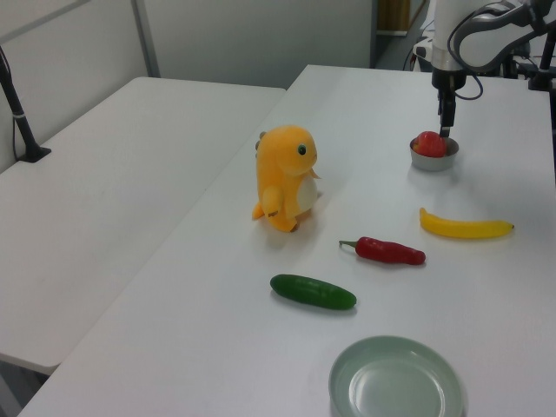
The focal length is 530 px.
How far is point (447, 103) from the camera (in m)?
1.177
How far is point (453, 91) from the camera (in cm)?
118.3
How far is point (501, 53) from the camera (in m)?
0.975
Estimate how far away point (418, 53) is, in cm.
119.6
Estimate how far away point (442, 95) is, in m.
1.218
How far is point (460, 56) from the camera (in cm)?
101.3
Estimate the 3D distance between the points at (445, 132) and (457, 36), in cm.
27.5
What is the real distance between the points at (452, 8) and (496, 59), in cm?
15.0
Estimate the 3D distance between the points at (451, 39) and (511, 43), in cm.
16.2
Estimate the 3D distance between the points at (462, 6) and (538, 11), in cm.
17.2
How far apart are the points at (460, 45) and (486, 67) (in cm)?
6.3
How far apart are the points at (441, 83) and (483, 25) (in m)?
0.217
